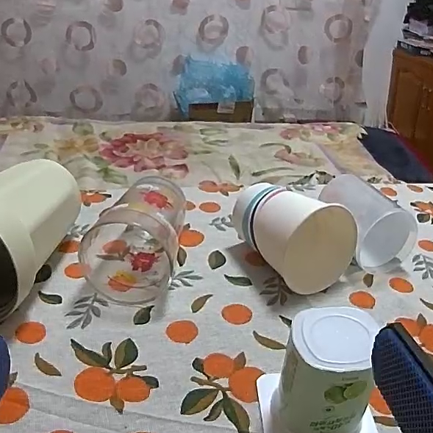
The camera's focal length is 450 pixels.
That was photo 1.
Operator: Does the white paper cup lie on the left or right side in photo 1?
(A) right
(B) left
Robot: (A)
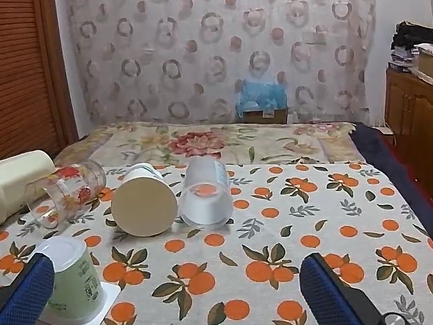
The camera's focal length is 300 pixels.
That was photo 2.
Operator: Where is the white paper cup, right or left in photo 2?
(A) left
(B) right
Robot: (A)
